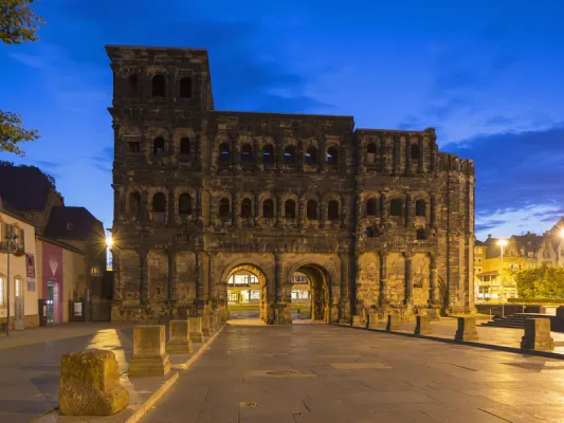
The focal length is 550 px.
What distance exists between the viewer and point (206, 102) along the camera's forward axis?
1923 inches

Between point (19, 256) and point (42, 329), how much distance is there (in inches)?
181

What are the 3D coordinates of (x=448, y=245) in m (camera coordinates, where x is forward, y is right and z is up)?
(52.36, 15.82, -3.27)

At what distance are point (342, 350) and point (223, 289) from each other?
25.3 meters

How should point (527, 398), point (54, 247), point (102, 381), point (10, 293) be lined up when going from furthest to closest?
1. point (54, 247)
2. point (10, 293)
3. point (527, 398)
4. point (102, 381)

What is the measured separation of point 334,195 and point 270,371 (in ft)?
107

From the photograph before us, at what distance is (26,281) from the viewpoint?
3455cm

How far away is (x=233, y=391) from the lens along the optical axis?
1154cm

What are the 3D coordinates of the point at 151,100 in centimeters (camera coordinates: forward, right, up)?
(4510, -1067, 907)

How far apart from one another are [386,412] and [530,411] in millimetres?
2430

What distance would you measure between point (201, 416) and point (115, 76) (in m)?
40.5

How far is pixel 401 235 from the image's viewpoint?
47271mm

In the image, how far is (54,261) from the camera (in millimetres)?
40735

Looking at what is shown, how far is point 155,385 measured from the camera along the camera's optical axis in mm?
11292

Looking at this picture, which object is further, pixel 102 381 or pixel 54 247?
pixel 54 247

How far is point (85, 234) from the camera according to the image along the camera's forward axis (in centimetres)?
5364

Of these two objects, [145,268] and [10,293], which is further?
[145,268]

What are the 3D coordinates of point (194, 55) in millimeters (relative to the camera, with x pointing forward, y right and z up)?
(45757, -7304, 12982)

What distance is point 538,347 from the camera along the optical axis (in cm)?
1887

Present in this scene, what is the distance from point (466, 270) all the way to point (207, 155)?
89.9 feet

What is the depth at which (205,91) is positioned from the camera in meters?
47.1

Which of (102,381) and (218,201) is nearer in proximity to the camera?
(102,381)

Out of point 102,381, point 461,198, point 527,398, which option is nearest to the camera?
point 102,381
